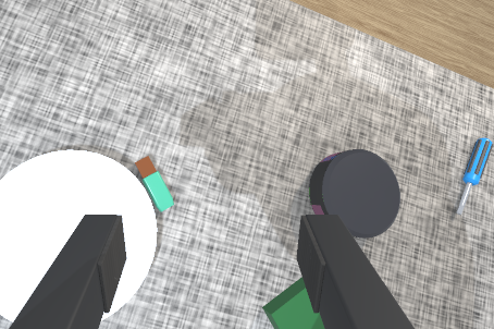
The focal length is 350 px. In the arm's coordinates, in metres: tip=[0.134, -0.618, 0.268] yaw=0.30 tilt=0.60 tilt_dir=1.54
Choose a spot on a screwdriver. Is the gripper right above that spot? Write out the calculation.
Screwdriver: at (474, 168)
Spot straight below the gripper: (151, 210)
Gap right in the picture ≈ 0.360 m
Gap up in the picture ≈ 0.046 m
Picture right, in the arm's axes = (cos(yaw), sin(yaw)) = (cos(0.30), sin(0.30)) = (0.955, 0.296)
Picture up, in the arm's axes = (-sin(yaw), cos(yaw)) = (-0.296, 0.955)
Move = gap right × picture right + gap up × picture up = 0.360 × (0.955, 0.296) + 0.046 × (-0.296, 0.955) = (0.330, 0.150) m
Target = tip + move = (0.134, -0.618) + (0.330, 0.150) = (0.464, -0.468) m
Distance to move = √(0.330² + 0.150²) = 0.362 m
Lined up (within 0.02 m)? 0.362 ≥ 0.02, so no
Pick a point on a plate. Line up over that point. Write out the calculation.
Plate: at (48, 218)
Spot straight below the gripper: (151, 210)
Gap right in the picture ≈ -0.086 m
Gap up in the picture ≈ -0.007 m
Picture right, in the arm's axes = (cos(yaw), sin(yaw)) = (cos(0.30), sin(0.30)) = (0.955, 0.296)
Picture up, in the arm's axes = (-sin(yaw), cos(yaw)) = (-0.296, 0.955)
Move = gap right × picture right + gap up × picture up = -0.086 × (0.955, 0.296) + (-0.007) × (-0.296, 0.955) = (-0.080, -0.032) m
Target = tip + move = (0.134, -0.618) + (-0.080, -0.032) = (0.054, -0.650) m
Distance to move = √((-0.080)² + (-0.032)²) = 0.086 m
Lined up before the move (within 0.02 m)? 0.086 ≥ 0.02, so no
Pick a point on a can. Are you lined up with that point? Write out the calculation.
Can: at (356, 192)
Spot straight below the gripper: (151, 210)
Gap right in the picture ≈ 0.191 m
Gap up in the picture ≈ 0.017 m
Picture right, in the arm's axes = (cos(yaw), sin(yaw)) = (cos(0.30), sin(0.30)) = (0.955, 0.296)
Picture up, in the arm's axes = (-sin(yaw), cos(yaw)) = (-0.296, 0.955)
Move = gap right × picture right + gap up × picture up = 0.191 × (0.955, 0.296) + 0.017 × (-0.296, 0.955) = (0.177, 0.073) m
Target = tip + move = (0.134, -0.618) + (0.177, 0.073) = (0.311, -0.545) m
Distance to move = √(0.177² + 0.073²) = 0.191 m
Lined up (within 0.02 m)? 0.191 ≥ 0.02, so no
